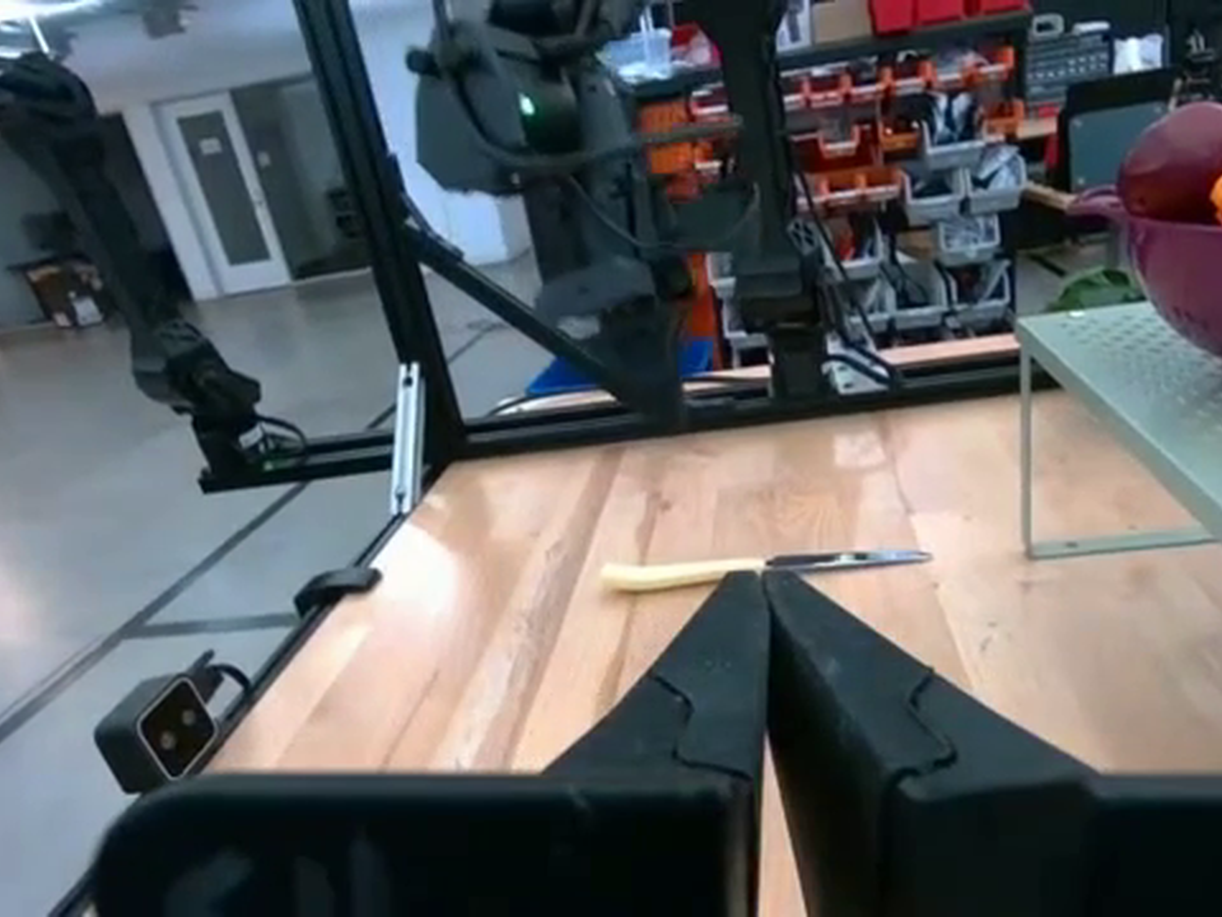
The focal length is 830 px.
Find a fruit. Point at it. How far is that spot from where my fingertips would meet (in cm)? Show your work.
Where the fingertips would meet: at (754, 604), depth ≈ 10.9 cm
Fruit: at (1200, 141), depth ≈ 29.8 cm
Forward = object depth − fingertip depth = 29.8 − 10.9 = 18.9 cm
Right of the fingertips ≈ 18.2 cm
Down from the fingertips ≈ -13.6 cm
Distance = √(forward² + right² + down²) = √(18.9² + 18.2² + (-13.6)²) = 29.6 cm
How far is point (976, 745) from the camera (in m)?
0.061
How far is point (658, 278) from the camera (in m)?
0.498
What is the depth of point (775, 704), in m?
0.088
